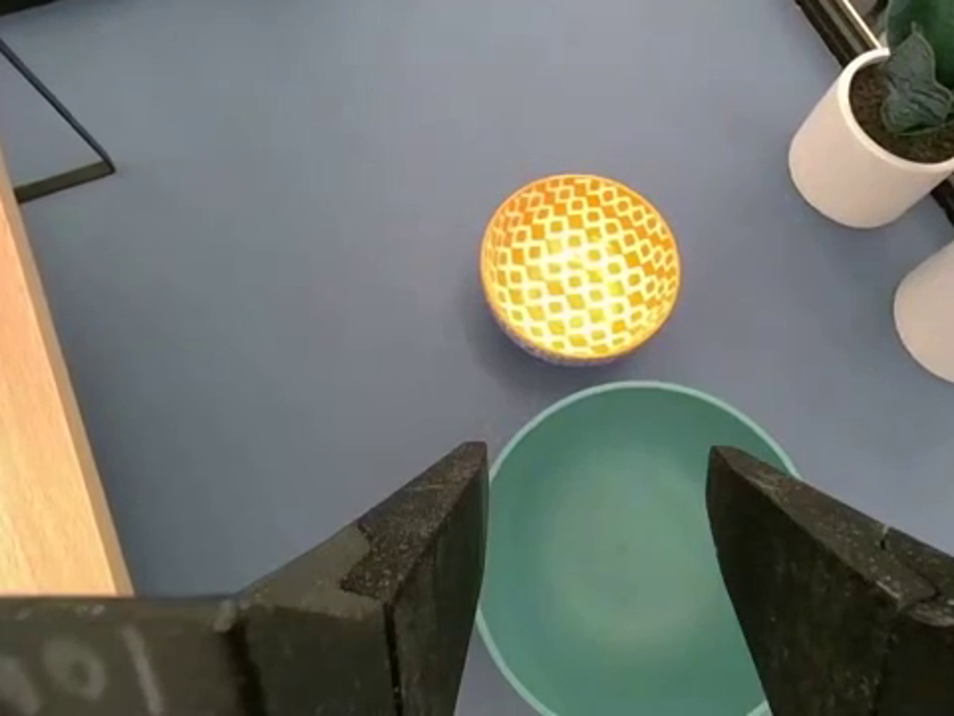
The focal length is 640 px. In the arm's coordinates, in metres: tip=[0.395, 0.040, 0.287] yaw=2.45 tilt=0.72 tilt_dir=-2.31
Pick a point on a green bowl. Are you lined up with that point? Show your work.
Green bowl: pixel (609, 629)
Where the gripper would land, going straight down: (538, 554)
Offset right in the picture ≈ 0.035 m
Offset up in the picture ≈ -0.036 m
Picture right, in the arm's axes = (cos(yaw), sin(yaw)) = (cos(2.45), sin(2.45)) = (-0.770, 0.638)
Picture up, in the arm's axes = (-sin(yaw), cos(yaw)) = (-0.638, -0.770)
Move = offset right × picture right + offset up × picture up = 0.035 × (-0.770, 0.638) + (-0.036) × (-0.638, -0.770) = (-0.004, 0.050) m
Goal = tip + move = (0.395, 0.040) + (-0.004, 0.050) = (0.391, 0.090) m
Distance to move = √((-0.004)² + 0.050²) = 0.050 m
Lined up (within 0.02 m)? 0.050 ≥ 0.02, so no
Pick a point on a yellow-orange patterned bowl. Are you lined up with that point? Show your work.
Yellow-orange patterned bowl: pixel (579, 255)
Where the gripper would land, going straight down: (538, 554)
Offset right in the picture ≈ 0.024 m
Offset up in the picture ≈ 0.176 m
Picture right, in the arm's axes = (cos(yaw), sin(yaw)) = (cos(2.45), sin(2.45)) = (-0.770, 0.638)
Picture up, in the arm's axes = (-sin(yaw), cos(yaw)) = (-0.638, -0.770)
Move = offset right × picture right + offset up × picture up = 0.024 × (-0.770, 0.638) + 0.176 × (-0.638, -0.770) = (-0.131, -0.120) m
Goal = tip + move = (0.395, 0.040) + (-0.131, -0.120) = (0.264, -0.080) m
Distance to move = √((-0.131)² + (-0.120)²) = 0.178 m
Lined up (within 0.02 m)? 0.178 ≥ 0.02, so no
